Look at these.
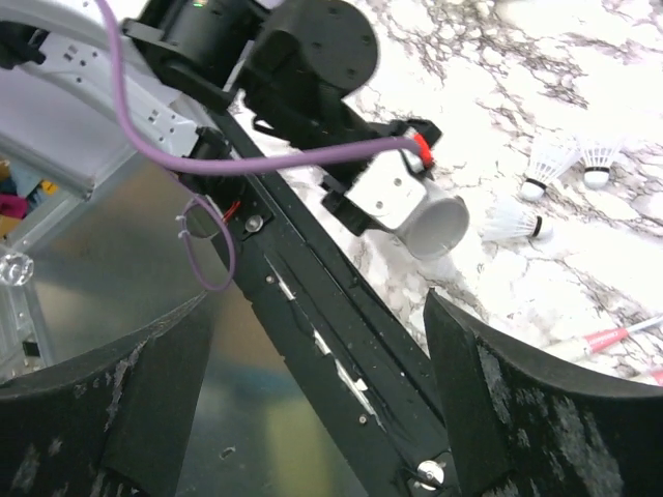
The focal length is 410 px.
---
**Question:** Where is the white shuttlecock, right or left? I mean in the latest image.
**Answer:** right

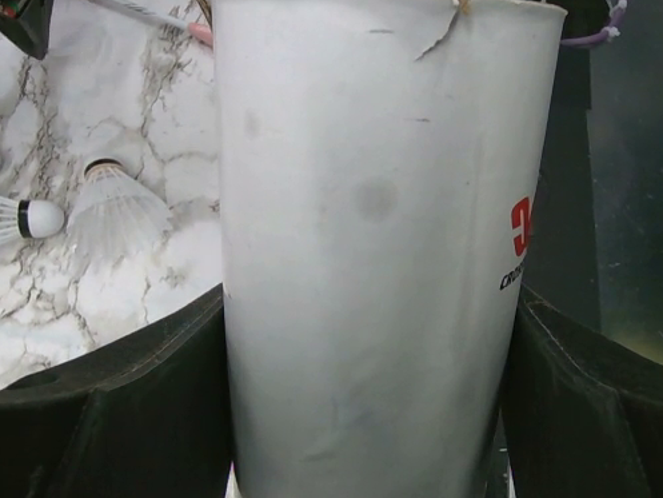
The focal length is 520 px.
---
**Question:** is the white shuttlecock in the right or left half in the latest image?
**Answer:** left

